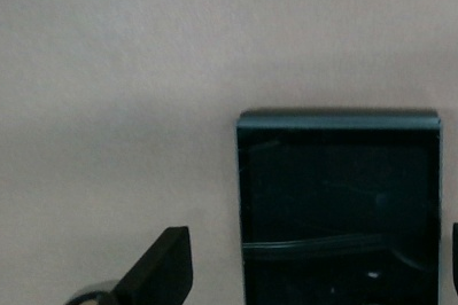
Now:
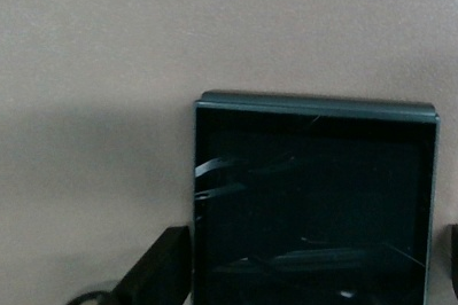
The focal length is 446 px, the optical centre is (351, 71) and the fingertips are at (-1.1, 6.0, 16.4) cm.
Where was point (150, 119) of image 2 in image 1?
[191, 120]
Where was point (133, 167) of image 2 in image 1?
[176, 158]
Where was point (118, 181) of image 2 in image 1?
[162, 169]
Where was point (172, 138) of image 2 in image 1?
[212, 136]
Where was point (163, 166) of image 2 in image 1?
[204, 158]
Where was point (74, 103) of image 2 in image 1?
[117, 107]
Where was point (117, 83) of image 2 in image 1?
[160, 91]
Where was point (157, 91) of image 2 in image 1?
[196, 97]
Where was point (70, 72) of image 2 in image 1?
[115, 83]
